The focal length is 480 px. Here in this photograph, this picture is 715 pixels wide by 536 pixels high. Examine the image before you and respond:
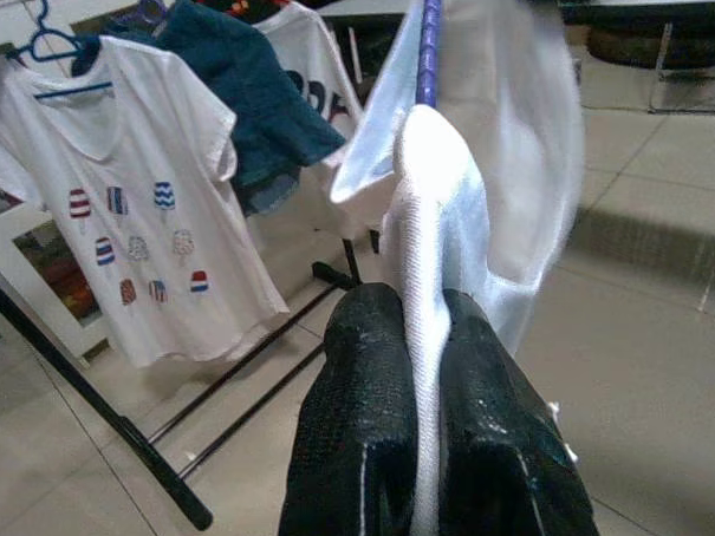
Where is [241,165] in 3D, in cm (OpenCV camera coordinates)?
(-20.9, -18.5, 87.2)

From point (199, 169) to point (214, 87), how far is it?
0.15 meters

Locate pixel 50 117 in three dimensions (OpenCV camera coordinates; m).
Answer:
(-0.477, -0.234, 0.751)

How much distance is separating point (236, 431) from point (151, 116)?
685 mm

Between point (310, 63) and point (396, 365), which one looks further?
point (310, 63)

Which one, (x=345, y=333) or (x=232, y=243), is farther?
(x=232, y=243)

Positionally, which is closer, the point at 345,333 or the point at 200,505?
the point at 345,333

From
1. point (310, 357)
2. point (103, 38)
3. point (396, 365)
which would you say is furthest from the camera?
point (310, 357)

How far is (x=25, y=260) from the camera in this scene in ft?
3.74

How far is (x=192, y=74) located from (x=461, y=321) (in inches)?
29.98

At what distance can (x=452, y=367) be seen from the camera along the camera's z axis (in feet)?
0.22

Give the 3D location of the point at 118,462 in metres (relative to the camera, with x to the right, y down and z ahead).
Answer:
(-0.529, 0.432, 1.071)

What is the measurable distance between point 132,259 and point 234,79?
37.9cm

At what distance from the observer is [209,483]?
99.1 centimetres

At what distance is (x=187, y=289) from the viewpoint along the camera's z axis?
3.096ft

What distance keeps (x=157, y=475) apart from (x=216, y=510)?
0.15 m

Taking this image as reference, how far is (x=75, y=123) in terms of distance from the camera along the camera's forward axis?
2.498 feet

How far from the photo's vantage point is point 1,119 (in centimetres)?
74.9

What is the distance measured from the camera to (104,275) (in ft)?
2.91

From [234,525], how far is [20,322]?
0.53 m

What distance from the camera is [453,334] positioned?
73mm

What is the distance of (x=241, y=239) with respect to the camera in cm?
87.5

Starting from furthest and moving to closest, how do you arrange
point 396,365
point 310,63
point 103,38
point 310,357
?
1. point 310,357
2. point 310,63
3. point 103,38
4. point 396,365
